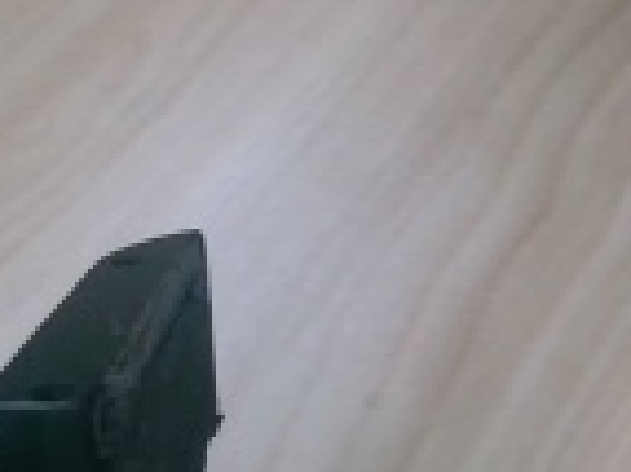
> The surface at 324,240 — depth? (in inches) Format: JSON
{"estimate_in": 10}
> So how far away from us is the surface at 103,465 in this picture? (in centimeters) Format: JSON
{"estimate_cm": 8}
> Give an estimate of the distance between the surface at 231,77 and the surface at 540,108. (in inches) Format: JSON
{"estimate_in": 3}
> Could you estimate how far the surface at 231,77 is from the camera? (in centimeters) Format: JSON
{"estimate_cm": 28}
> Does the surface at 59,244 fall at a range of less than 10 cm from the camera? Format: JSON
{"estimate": false}
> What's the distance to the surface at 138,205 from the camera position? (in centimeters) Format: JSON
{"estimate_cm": 26}
